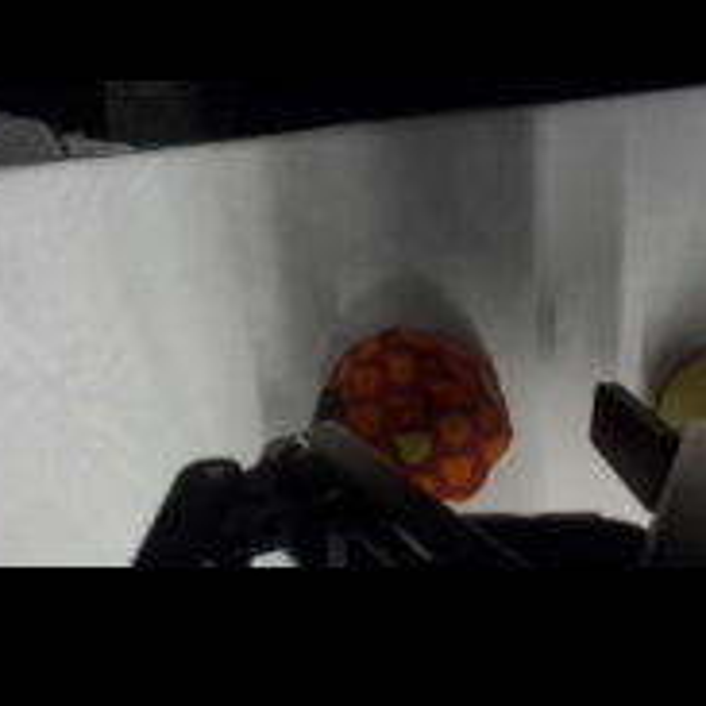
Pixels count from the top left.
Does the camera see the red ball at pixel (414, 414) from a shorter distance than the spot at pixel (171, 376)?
Yes.
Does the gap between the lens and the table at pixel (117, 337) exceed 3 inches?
Yes.
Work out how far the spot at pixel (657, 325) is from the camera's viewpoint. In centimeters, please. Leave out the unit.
19.3
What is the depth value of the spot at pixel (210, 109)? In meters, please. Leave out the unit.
0.188
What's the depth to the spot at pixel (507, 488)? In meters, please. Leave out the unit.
0.216
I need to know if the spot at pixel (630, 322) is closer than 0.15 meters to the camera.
No.
